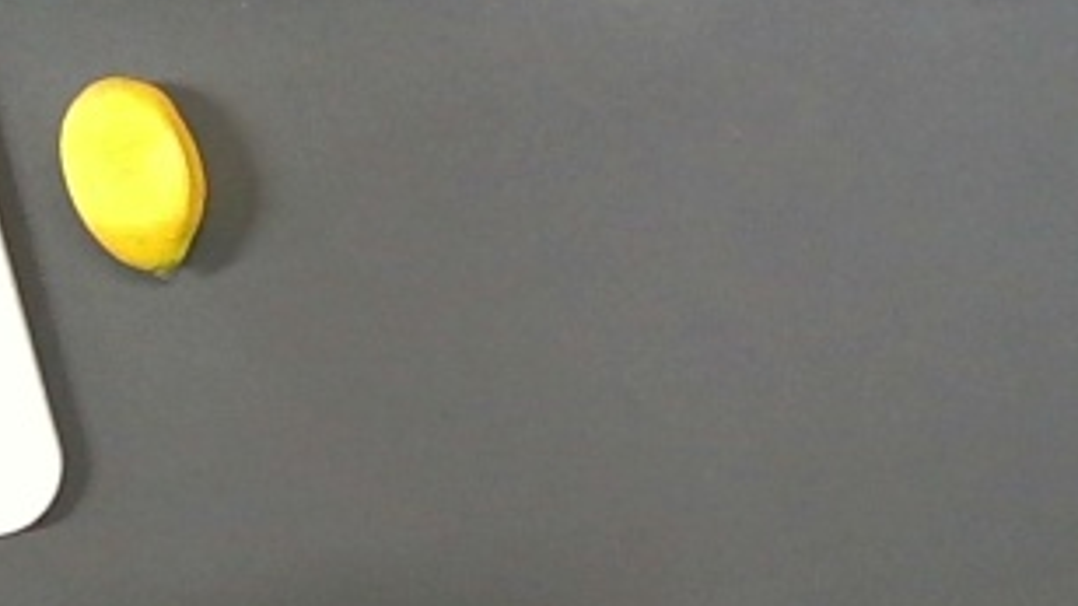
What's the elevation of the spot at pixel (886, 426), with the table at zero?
0.0 cm.

